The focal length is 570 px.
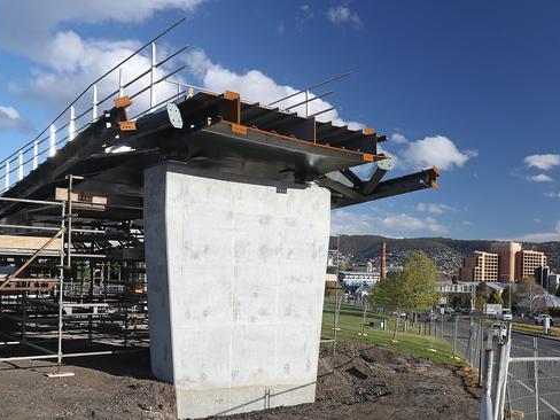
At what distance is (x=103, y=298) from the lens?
19571 mm

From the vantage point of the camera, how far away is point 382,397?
14.9 meters

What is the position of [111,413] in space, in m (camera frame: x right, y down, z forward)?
(-3.10, 3.76, 10.75)

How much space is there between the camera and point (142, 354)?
54.4ft

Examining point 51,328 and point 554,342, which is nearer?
point 51,328

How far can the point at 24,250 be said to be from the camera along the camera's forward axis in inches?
510

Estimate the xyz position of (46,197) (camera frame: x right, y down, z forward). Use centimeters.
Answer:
(-748, -39, 1879)

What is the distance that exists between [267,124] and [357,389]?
27.6ft

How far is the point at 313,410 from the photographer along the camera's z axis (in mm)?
13883

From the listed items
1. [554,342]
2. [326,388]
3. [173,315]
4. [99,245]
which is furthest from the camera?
[554,342]

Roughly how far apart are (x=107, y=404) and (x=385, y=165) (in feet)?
29.1

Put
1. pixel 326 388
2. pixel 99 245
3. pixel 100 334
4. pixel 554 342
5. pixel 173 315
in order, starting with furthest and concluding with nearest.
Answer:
1. pixel 554 342
2. pixel 99 245
3. pixel 100 334
4. pixel 326 388
5. pixel 173 315

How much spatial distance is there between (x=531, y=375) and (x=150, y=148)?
11530 millimetres

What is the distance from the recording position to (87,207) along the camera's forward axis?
14.3m

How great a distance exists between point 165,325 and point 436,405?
6.70 metres

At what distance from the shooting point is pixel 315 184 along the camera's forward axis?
15.6 m

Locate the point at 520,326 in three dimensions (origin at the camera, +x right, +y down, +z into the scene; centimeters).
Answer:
(2685, 1301, 6262)

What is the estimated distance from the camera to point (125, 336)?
16883 mm

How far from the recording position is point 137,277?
25.2 m

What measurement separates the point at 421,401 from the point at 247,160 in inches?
292

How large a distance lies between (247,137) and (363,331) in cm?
2141

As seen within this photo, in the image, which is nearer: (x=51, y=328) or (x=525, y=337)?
(x=51, y=328)
